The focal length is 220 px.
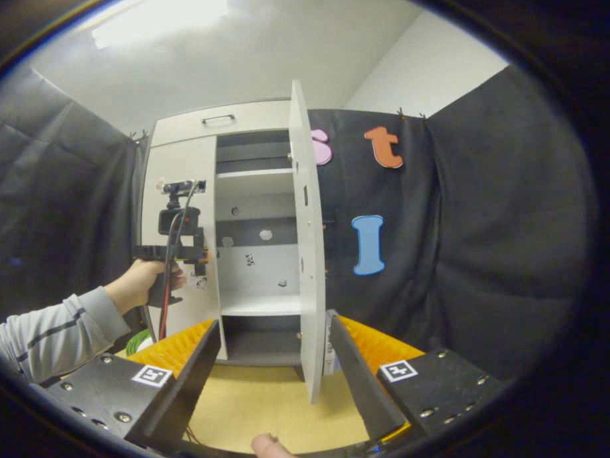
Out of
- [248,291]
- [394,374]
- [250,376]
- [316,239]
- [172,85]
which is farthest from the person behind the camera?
[172,85]

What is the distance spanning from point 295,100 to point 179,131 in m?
0.446

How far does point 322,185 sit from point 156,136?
0.749 meters

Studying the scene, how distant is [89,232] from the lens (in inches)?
28.24

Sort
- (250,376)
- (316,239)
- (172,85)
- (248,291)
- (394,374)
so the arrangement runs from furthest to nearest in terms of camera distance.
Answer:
(172,85), (248,291), (250,376), (316,239), (394,374)

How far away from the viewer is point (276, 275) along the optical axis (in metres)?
0.864

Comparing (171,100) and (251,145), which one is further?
(171,100)

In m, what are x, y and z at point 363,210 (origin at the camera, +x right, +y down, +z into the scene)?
(0.279, -0.099, 0.982)

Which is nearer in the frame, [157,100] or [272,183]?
[272,183]

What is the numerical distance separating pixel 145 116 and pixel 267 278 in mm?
2500

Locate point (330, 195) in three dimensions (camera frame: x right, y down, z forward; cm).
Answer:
(12.4, -17.4, 98.0)

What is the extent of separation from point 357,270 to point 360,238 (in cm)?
17.1

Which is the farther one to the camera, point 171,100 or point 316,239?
point 171,100

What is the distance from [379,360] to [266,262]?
80.2 centimetres

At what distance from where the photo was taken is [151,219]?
0.535 meters

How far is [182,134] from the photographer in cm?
56.6

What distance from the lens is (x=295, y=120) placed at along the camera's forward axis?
1.446 feet

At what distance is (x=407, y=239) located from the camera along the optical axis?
974mm

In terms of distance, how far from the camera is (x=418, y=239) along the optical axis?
0.961m

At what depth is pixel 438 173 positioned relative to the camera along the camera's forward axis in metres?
0.977

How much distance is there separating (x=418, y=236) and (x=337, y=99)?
7.761 feet

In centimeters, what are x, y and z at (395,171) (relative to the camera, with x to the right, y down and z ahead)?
(47.9, -33.6, 100.6)

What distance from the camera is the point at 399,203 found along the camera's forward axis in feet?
3.263
